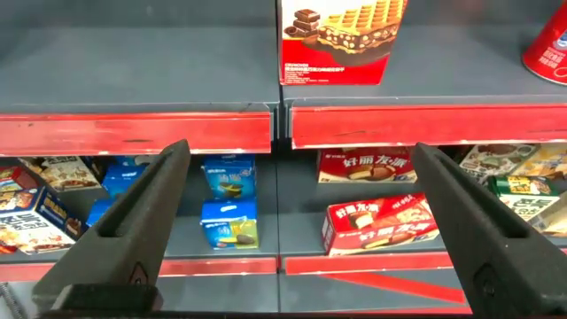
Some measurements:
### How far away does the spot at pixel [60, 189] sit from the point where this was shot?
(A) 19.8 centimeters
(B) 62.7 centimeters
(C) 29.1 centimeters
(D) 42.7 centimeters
B

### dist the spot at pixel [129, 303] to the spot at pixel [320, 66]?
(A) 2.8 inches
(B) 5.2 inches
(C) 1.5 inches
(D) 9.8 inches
D

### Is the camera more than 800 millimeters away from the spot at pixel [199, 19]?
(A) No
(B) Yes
A

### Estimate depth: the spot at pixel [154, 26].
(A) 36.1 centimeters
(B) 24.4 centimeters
A

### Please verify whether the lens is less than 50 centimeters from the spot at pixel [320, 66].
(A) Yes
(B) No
A

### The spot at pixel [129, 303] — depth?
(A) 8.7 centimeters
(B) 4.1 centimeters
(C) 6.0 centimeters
C

